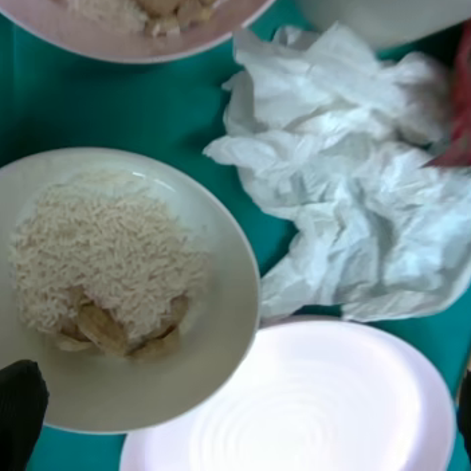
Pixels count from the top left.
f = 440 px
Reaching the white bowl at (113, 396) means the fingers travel 6cm left, 8cm down and 7cm forward.
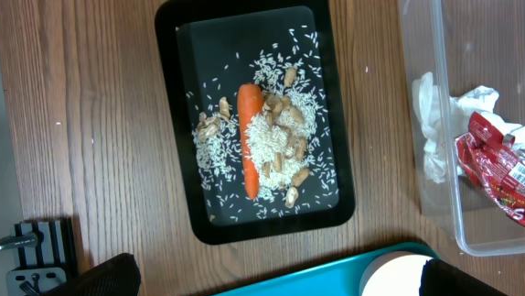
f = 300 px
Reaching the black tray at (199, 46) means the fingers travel 10cm left, 4cm up and 31cm forward.
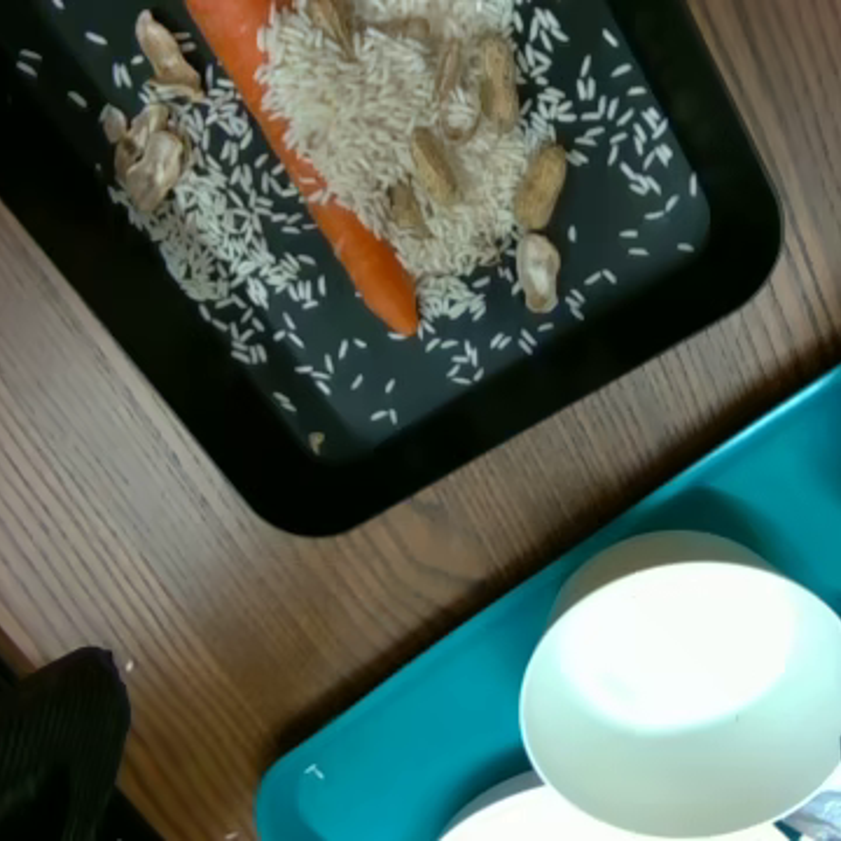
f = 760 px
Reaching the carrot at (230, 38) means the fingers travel 7cm left, 8cm up and 16cm forward.
